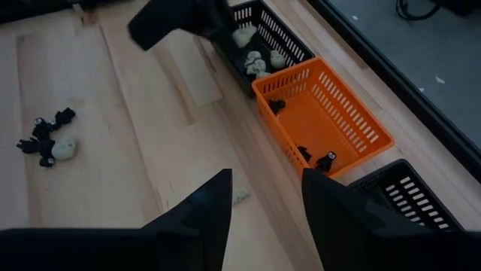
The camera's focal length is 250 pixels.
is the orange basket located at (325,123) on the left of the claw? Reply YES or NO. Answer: NO
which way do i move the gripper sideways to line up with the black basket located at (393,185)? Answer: right
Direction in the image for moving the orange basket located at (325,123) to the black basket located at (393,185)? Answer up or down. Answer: down
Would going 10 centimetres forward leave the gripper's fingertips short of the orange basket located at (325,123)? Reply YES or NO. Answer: YES
